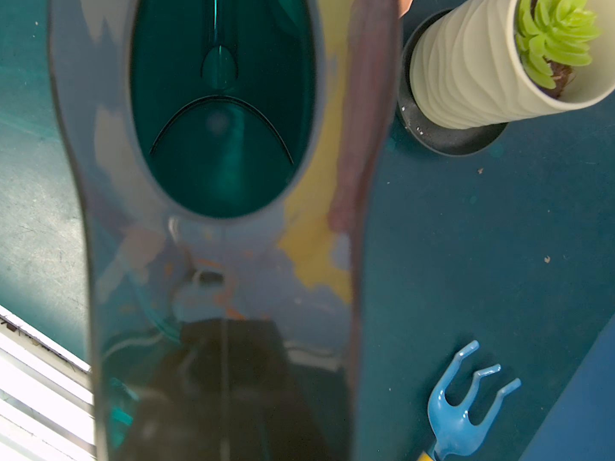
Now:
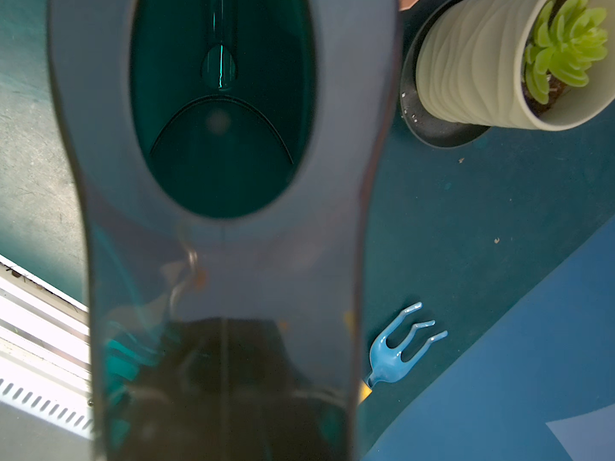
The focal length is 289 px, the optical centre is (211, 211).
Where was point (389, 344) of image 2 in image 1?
[450, 400]
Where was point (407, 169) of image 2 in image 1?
[424, 184]
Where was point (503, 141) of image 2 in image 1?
[521, 150]
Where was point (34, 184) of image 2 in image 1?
[36, 221]
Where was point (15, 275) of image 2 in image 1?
[11, 328]
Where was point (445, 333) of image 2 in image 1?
[517, 382]
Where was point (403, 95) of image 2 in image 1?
[403, 108]
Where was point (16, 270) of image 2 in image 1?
[12, 321]
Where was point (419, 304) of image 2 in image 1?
[475, 344]
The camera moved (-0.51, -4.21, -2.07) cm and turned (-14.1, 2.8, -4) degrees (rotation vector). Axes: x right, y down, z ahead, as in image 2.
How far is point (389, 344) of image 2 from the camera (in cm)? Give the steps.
Match in image 1: (450, 400)
Lens distortion: small, but non-square pixels can throw off triangulation
Depth: about 39.4 cm
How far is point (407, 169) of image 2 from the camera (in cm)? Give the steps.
Match in image 1: (424, 184)
Lens distortion: small
With the camera's turn undone = (424, 184) rotated by (14.1, -2.8, 4) degrees = (416, 126)
Shift in y = 126 - 169 = -43 px
Pixels from centre = 126 - 211 = -85 px
Depth = (focal length * move down - pixels from centre * move ahead) / shift = (289 * (-4.21) - (-85) * (-2.07)) / (-43) = (-1216.69 - 175.95) / (-43) = -1392.64 / (-43) = 32.4 cm
